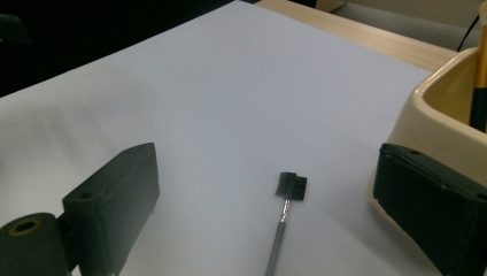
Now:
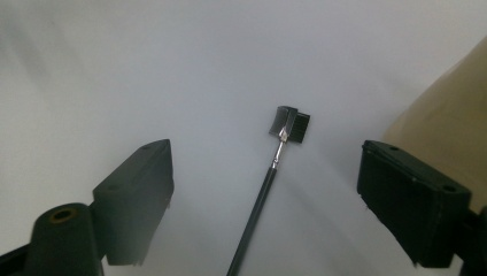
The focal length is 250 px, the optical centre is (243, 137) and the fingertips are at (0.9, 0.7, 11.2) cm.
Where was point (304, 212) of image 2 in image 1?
[315, 258]
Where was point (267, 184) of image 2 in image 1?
[279, 236]
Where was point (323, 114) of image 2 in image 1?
[317, 176]
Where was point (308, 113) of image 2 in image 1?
[304, 176]
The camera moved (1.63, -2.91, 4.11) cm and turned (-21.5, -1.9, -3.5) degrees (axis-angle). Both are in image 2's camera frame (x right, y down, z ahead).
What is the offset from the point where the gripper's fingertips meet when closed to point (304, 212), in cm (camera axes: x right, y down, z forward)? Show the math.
Same point in image 1: (315, 258)
Lens distortion: small
Without the rotation = (315, 258) rotated by (21.5, 1.9, 3.5) degrees = (312, 160)
Disparity in y = 160 - 212 = -52 px
Pixels from centre = 160 - 137 = 23 px
Depth = (focal length × move down - pixels from centre × move ahead) / disparity = (250 × (-2.91) - 23 × 4.11) / (-52) = (-727.5 - 94.53) / (-52) = -822.03 / (-52) = 15.8 cm
Right of the camera = (x - centre x) × depth / focal length = (304 - 243) × 15.8 / 250 = 3.9 cm
Down from the camera = (y - centre y) × depth / focal length = (212 - 137) × 15.8 / 250 = 4.7 cm
From the fingertips = (right, down, depth) - fingertips = (3.9, 4.7, 15.8) - (0.9, 0.7, 11.2) = (3.0, 4.0, 4.6) cm
Between the fingers? no
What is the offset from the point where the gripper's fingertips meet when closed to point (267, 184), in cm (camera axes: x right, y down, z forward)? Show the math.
Same point in image 1: (279, 236)
Lens distortion: small
Without the rotation = (279, 236) rotated by (21.5, 1.9, 3.5) degrees = (282, 140)
Disparity in y = 140 - 184 = -44 px
Pixels from centre = 140 - 137 = 3 px
Depth = (focal length × move down - pixels from centre × move ahead) / disparity = (250 × (-2.91) - 3 × 4.11) / (-44) = (-727.5 - 12.33) / (-44) = -739.83 / (-44) = 16.8 cm
Right of the camera = (x - centre x) × depth / focal length = (267 - 243) × 16.8 / 250 = 1.6 cm
Down from the camera = (y - centre y) × depth / focal length = (184 - 137) × 16.8 / 250 = 3.2 cm
From the fingertips = (right, down, depth) - fingertips = (1.6, 3.2, 16.8) - (0.9, 0.7, 11.2) = (0.7, 2.5, 5.6) cm
Between the fingers? no
